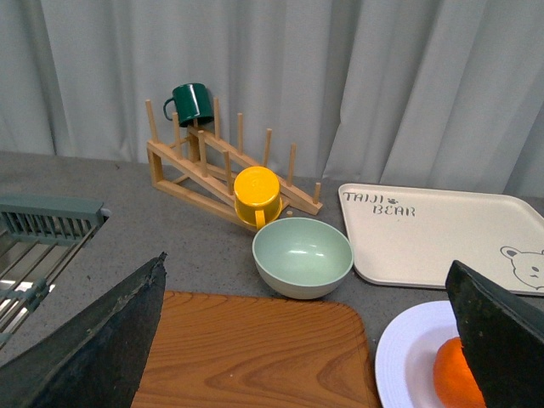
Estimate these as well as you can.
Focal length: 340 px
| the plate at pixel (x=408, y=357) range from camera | 37.3cm |
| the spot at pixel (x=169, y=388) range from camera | 34.2cm |
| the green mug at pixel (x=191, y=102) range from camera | 65.5cm |
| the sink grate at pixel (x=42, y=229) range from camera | 63.9cm |
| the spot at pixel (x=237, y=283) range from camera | 48.2cm |
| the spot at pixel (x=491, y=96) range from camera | 62.5cm |
